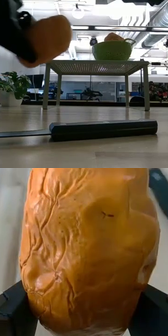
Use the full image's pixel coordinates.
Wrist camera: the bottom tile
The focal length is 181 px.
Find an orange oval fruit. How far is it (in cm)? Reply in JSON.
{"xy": [88, 244], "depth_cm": 5.9}
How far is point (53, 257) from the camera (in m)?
0.064
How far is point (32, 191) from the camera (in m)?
0.068
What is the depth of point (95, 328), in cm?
7.0
